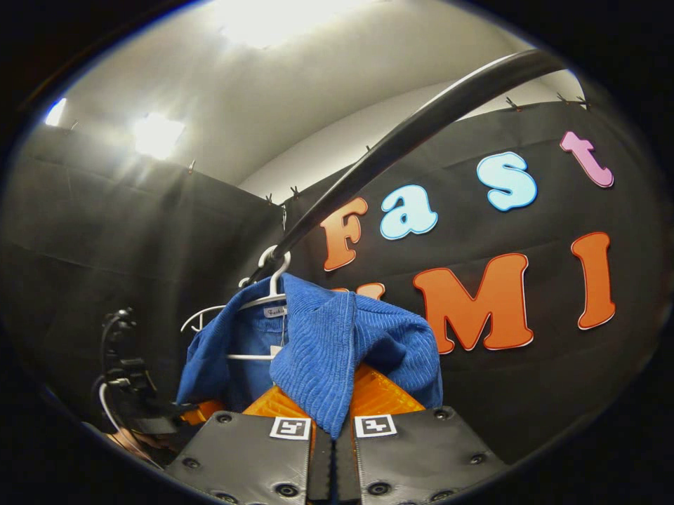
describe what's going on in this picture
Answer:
a gripper with orange fingers is in front of a blue ribbed garment that hangs from a dark rail. behind it are black curtains with big colourful letters on them, and bright lights shine from the ceiling above.
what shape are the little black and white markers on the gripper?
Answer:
roughly square
Can you measure the spot at 332,388 to the black rail near 411,132?
Answer:
15.2 cm
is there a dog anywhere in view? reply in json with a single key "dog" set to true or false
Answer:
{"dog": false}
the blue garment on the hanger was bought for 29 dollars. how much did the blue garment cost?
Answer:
29 dollars
